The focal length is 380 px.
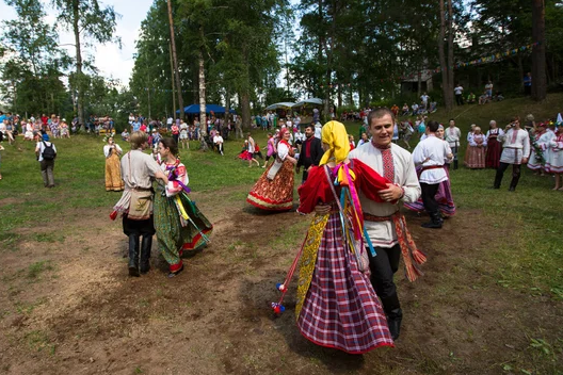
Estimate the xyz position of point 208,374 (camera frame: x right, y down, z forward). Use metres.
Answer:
(-0.57, 1.47, 2.94)

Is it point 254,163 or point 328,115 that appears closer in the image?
point 254,163

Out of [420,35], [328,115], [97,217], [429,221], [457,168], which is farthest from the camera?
[420,35]

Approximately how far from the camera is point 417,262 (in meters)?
3.25

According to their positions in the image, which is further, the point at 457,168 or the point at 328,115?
the point at 328,115

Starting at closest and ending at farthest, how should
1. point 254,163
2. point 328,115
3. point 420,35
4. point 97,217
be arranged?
1. point 97,217
2. point 254,163
3. point 328,115
4. point 420,35

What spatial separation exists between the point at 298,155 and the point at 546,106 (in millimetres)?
16020

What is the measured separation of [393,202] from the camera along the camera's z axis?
3025 millimetres

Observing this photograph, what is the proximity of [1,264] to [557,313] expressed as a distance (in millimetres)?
7114

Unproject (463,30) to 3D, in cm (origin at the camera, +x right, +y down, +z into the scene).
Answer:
(1560, -1349, 3243)

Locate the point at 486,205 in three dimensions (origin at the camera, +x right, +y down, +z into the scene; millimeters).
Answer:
(4331, 372, 7955)

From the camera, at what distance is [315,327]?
9.75ft

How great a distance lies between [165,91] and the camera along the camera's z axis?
42653 millimetres

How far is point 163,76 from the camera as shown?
142 feet

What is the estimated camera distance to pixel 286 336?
3426 millimetres

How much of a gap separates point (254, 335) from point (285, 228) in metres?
3.40

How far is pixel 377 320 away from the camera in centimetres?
274

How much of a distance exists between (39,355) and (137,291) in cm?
128

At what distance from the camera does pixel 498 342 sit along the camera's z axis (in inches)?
128

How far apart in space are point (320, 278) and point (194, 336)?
1.38 meters

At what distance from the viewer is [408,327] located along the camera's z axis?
138 inches

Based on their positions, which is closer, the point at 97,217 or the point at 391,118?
the point at 391,118

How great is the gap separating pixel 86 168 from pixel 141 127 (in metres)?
11.1
